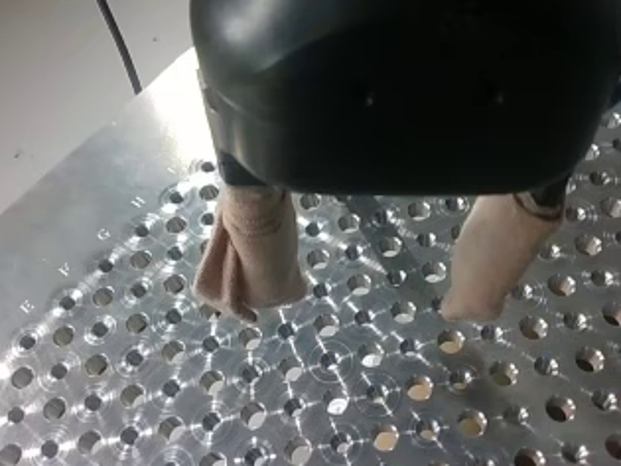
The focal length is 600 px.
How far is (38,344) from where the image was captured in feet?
0.765

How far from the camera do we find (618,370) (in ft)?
0.623

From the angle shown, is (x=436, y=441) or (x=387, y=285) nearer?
(x=436, y=441)

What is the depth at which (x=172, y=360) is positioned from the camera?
0.221 metres

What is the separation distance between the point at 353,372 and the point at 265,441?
0.037 m

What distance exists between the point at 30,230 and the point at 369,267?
0.148 metres

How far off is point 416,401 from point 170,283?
0.106 m

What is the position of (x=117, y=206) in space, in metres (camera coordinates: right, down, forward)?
(-0.083, -0.011, 0.264)

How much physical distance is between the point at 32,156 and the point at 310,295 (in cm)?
121.8

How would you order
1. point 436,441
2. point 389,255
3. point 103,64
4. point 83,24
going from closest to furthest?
point 436,441 → point 389,255 → point 103,64 → point 83,24

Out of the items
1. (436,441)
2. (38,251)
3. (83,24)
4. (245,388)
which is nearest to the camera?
(436,441)

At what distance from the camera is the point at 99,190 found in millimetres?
271

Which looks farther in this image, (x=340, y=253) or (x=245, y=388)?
(x=340, y=253)

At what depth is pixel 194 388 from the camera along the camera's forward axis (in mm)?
213

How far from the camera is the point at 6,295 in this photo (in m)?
0.248

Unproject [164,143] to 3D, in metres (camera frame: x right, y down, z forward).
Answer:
(-0.067, -0.041, 0.280)

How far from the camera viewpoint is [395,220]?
237 mm

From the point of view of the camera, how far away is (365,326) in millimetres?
215

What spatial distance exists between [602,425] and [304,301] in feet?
0.355

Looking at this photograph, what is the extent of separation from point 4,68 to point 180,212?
55.60 inches

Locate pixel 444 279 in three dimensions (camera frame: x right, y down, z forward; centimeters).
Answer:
(5.0, 1.7, 21.9)

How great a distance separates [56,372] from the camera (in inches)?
8.88

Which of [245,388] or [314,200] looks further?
[314,200]
